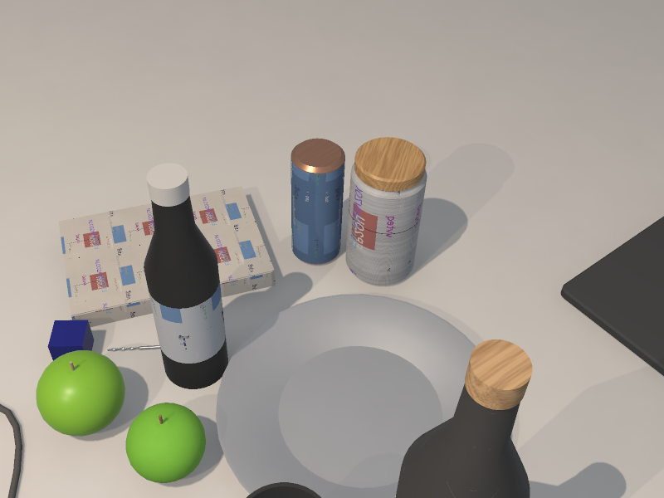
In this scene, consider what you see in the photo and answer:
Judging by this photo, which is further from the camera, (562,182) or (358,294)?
(562,182)

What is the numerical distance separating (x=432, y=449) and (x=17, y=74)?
2.882 feet

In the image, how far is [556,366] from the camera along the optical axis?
74.6cm

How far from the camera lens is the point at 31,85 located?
1.050 m

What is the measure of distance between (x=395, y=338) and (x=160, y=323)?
0.230 meters

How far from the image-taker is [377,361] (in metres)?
0.738

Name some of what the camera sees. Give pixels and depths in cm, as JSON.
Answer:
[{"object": "bottle", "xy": [183, 285], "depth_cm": 61.6}, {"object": "book", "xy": [124, 243], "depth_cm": 81.3}]

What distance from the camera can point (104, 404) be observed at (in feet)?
2.116

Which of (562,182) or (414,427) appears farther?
(562,182)

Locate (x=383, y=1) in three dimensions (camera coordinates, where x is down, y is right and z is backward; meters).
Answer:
(-0.399, 0.084, -1.247)

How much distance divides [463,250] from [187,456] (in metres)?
0.387

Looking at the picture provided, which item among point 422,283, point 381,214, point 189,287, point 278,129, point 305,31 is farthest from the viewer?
point 305,31

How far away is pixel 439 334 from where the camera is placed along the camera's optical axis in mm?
749

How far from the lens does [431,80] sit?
1090 millimetres

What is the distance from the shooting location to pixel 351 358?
0.740 meters

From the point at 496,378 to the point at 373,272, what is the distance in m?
0.430

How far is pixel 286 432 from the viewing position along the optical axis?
681 mm

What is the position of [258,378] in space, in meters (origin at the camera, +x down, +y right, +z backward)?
(0.119, -0.068, -0.711)
